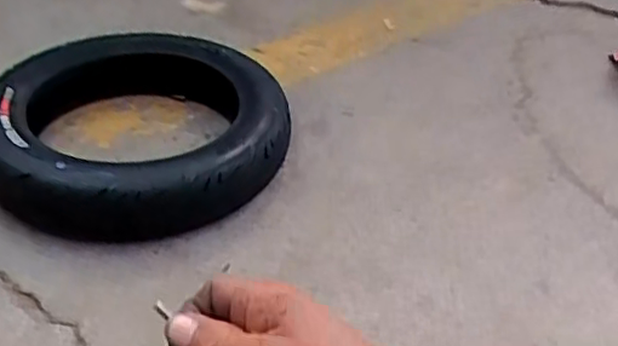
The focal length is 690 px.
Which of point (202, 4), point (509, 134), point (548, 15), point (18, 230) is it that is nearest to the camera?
point (18, 230)

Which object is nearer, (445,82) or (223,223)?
(223,223)

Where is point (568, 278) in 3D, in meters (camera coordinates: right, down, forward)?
(0.282, 0.115, 0.753)

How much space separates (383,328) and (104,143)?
1.317ft

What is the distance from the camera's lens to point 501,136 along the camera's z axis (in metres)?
0.96

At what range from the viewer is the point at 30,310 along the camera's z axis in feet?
2.13

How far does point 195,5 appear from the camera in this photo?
3.685 ft

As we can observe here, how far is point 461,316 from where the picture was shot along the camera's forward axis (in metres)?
0.70

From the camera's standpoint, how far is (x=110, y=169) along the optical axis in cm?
71.0

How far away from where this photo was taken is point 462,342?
2.200 feet

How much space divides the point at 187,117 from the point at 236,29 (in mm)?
254

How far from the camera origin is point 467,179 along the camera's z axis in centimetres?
86.8

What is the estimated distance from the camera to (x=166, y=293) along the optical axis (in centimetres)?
67.8

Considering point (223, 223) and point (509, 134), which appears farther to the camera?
point (509, 134)

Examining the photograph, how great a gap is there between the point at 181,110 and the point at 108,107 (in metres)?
0.09

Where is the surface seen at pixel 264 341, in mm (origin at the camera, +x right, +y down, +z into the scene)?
(-20, 75, 312)

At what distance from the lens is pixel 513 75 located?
1.10 metres

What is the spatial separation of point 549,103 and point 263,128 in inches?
20.42

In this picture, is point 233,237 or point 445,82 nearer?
point 233,237

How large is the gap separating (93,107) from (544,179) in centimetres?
58.6

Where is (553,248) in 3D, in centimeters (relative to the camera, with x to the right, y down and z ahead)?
(27.9, 8.6, 79.3)

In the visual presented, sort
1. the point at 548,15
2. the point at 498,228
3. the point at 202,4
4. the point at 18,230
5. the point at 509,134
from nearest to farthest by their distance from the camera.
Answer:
the point at 18,230
the point at 498,228
the point at 509,134
the point at 202,4
the point at 548,15

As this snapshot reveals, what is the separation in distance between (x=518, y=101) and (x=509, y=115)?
0.176ft
